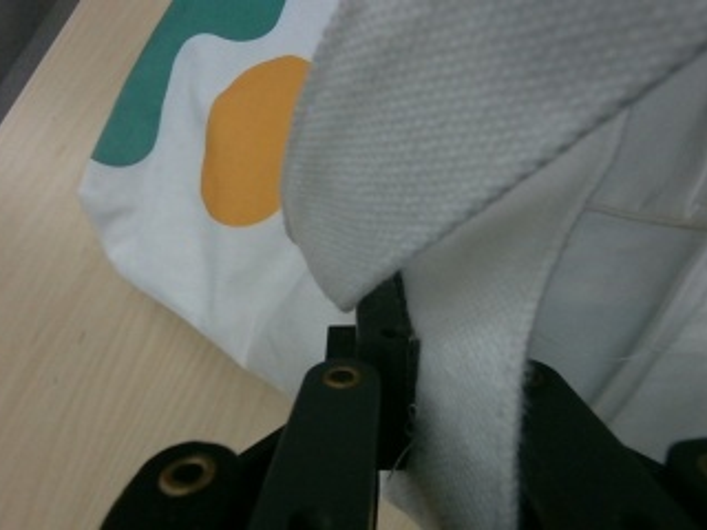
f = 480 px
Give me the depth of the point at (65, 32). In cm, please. The depth is 44.0 centimeters.
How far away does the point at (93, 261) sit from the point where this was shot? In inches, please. Its depth is about 13.7 inches.
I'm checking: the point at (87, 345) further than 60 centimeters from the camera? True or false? False
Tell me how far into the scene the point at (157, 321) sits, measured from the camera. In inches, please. Depth: 12.4 inches.
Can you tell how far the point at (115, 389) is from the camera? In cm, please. Roughly 31.1 centimeters.
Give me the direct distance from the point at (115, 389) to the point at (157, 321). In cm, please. About 5.1 centimeters apart.
